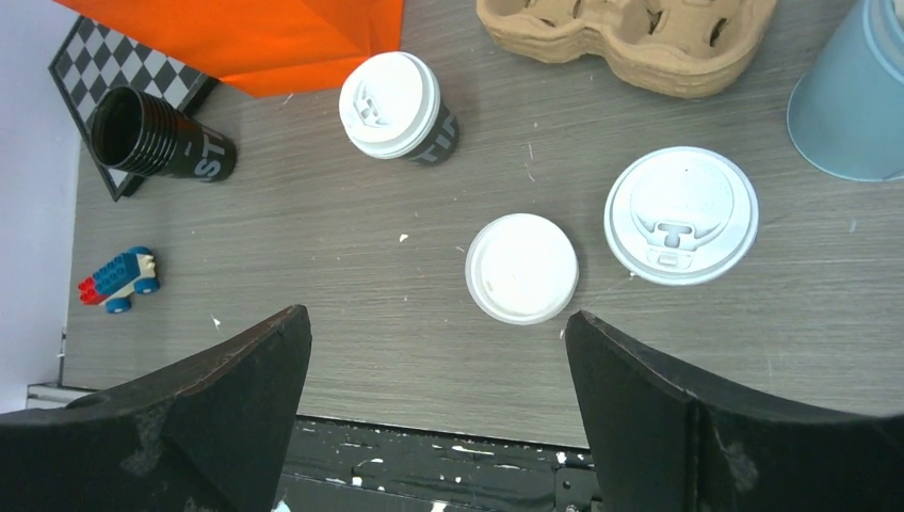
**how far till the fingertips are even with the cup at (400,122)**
That'd be 243 mm.

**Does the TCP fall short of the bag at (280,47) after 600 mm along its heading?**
Nope.

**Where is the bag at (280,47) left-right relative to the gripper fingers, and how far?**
Looks like 156 mm left.

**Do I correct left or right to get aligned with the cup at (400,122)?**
Should be left.

